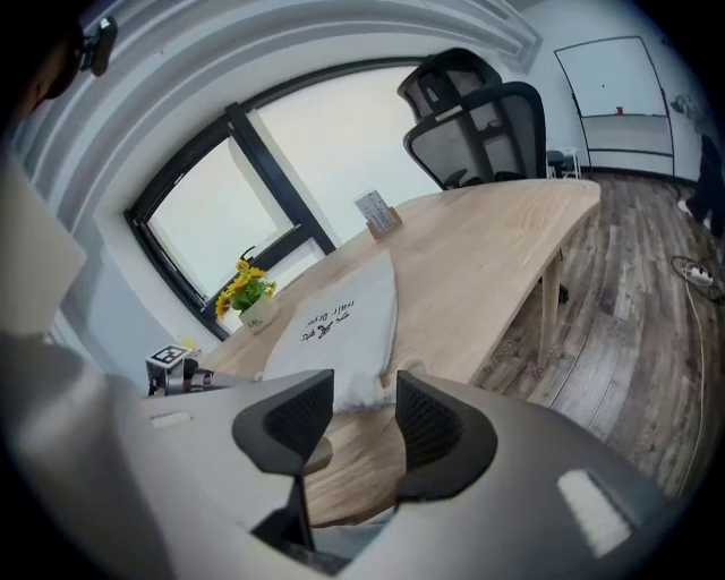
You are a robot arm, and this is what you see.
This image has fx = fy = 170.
How far does the point at [387, 283] lie from the point of view of this shot?
A. 78 mm
B. 245 mm
C. 138 mm
D. 44 mm
B. 245 mm
How far do you reckon the point at [414, 150] is from the point at [321, 204]?
A. 415 mm
B. 612 mm
B. 612 mm
Distance between the point at [387, 283] and the point at [312, 177] please
A. 663 mm
B. 2158 mm
C. 983 mm
D. 1456 mm
C. 983 mm
quick q: the point at [321, 204] under 700 mm from the cam?
A. Yes
B. No
B. No
closer to camera: the point at [504, 364] or the point at [312, 177]?
A. the point at [504, 364]
B. the point at [312, 177]
A. the point at [504, 364]
Could you estimate how far the point at [414, 150] is from the camera?
A. 563 mm
B. 160 mm
C. 300 mm
A. 563 mm
How long would a straight line from the point at [453, 139] to the point at [483, 278] be?
A. 568 mm
B. 119 mm
C. 54 mm
D. 260 mm
A. 568 mm
how far away is the point at [483, 278] from the camera in this shot
A. 407 mm
B. 613 mm
C. 270 mm
D. 179 mm
D. 179 mm
